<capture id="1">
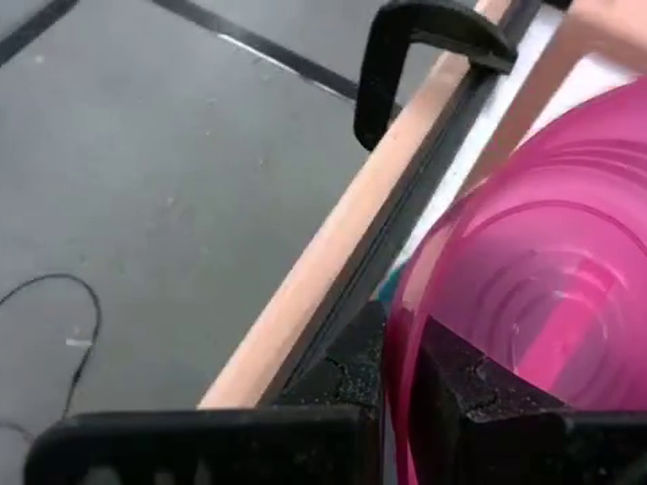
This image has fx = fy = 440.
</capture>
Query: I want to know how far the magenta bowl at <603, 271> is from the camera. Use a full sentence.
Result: The depth of the magenta bowl at <603, 271> is 135 millimetres.
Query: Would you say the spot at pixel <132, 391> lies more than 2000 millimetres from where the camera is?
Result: no
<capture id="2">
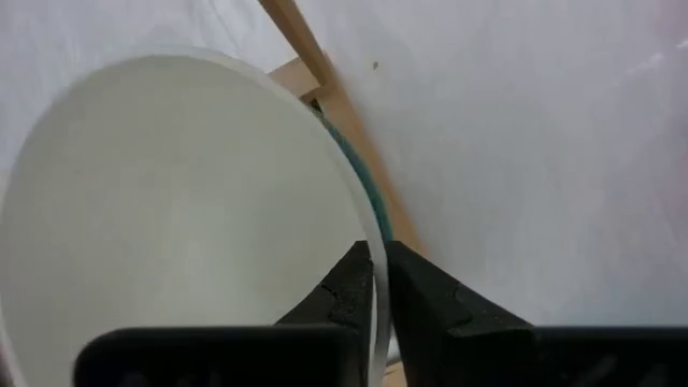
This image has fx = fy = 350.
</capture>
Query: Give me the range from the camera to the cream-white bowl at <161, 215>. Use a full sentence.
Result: The cream-white bowl at <161, 215> lies at roughly 137 millimetres from the camera.
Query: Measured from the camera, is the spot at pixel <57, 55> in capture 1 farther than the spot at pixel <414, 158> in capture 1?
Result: yes
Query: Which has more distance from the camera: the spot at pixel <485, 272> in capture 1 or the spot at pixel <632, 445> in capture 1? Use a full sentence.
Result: As for the spot at pixel <632, 445> in capture 1 and the spot at pixel <485, 272> in capture 1, the farther away is the spot at pixel <485, 272> in capture 1.
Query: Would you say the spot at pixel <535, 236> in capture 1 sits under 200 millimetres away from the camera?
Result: yes
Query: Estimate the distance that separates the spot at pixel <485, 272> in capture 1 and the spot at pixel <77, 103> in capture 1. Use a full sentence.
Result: The actual distance between the spot at pixel <485, 272> in capture 1 and the spot at pixel <77, 103> in capture 1 is close to 1523 millimetres.
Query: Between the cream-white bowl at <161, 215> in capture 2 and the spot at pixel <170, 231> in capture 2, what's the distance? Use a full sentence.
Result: The Euclidean distance from the cream-white bowl at <161, 215> in capture 2 to the spot at pixel <170, 231> in capture 2 measures 7 millimetres.
